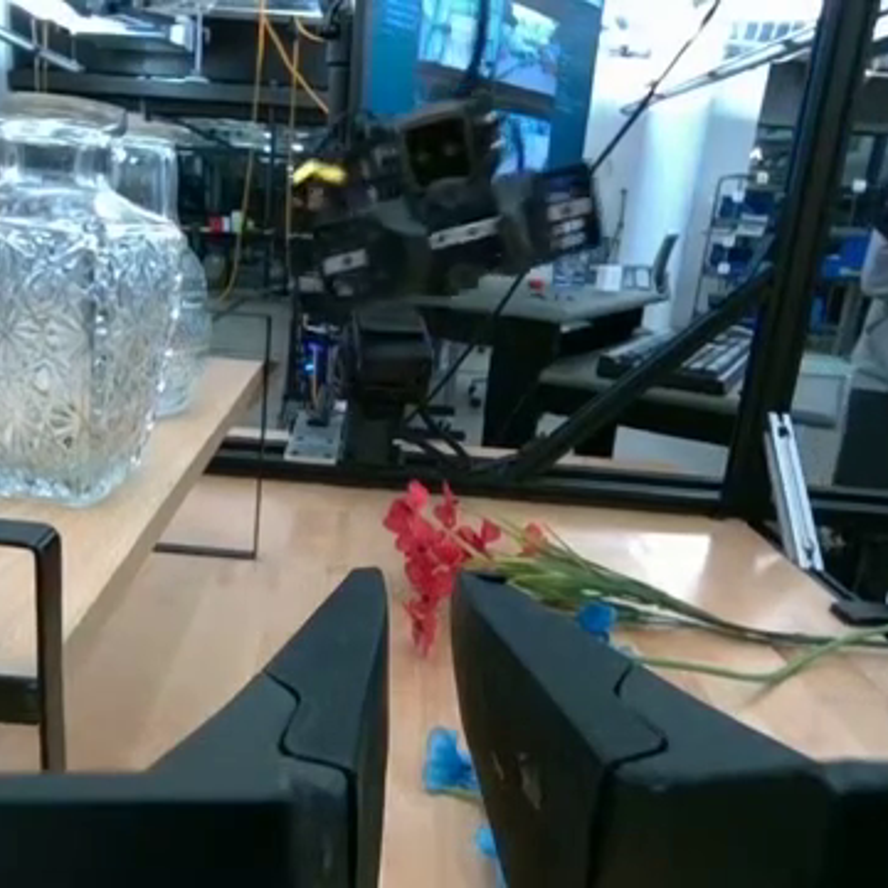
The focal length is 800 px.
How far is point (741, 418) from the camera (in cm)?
75.9
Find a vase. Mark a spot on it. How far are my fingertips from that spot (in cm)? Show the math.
Where the fingertips would meet: at (413, 591), depth ≈ 11.0 cm
Vase: at (45, 260), depth ≈ 24.6 cm
Ahead = object depth − fingertip depth = 24.6 − 11.0 = 13.6 cm
Right of the fingertips ≈ -10.1 cm
Down from the fingertips ≈ -7.8 cm
Total distance = √(ahead² + right² + down²) = √(13.6² + (-10.1)² + (-7.8)²) = 18.6 cm
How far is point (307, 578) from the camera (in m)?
0.58
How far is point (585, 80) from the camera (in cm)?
153.8
